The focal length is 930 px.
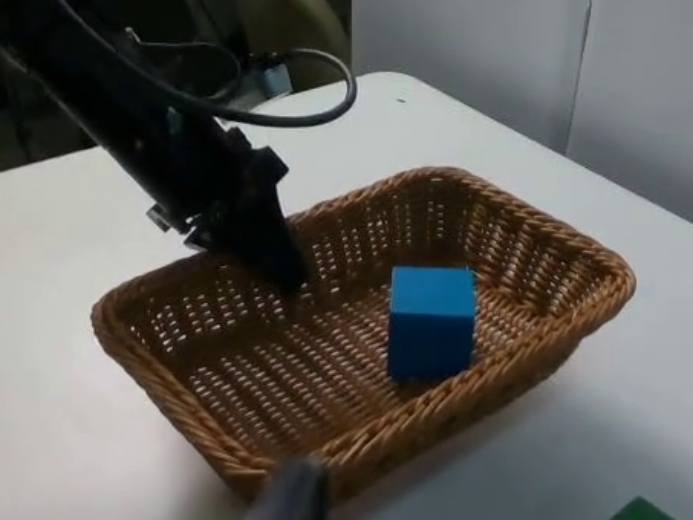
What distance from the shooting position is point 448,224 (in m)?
0.716

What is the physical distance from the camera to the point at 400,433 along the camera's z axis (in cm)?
47.4

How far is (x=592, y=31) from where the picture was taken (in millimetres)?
945

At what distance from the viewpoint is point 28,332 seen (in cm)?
69.6

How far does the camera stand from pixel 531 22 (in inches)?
39.82

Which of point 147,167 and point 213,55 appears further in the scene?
point 213,55

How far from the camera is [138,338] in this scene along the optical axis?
1.891 feet

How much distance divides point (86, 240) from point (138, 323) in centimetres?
24.8

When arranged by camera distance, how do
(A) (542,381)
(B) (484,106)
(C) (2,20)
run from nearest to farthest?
(C) (2,20), (A) (542,381), (B) (484,106)

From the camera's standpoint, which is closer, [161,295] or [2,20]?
[2,20]

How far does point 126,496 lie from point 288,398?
11.5cm

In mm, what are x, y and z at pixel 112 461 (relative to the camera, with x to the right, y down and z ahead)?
(-147, 127, 591)

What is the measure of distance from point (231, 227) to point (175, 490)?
0.165 m

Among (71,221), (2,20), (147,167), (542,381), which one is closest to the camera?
(2,20)

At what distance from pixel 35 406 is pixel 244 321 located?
5.88 inches

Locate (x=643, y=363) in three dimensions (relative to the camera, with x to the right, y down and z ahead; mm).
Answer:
(219, 76, 686)

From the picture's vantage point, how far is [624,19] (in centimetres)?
90.6

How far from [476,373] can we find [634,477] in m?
0.159

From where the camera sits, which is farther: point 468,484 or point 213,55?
point 213,55

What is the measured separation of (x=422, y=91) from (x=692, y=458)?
599 mm

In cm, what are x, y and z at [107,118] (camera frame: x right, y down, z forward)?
(-13.3, -7.9, 52.4)

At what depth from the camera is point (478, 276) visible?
70.1 cm

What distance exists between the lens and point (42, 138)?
2.416m
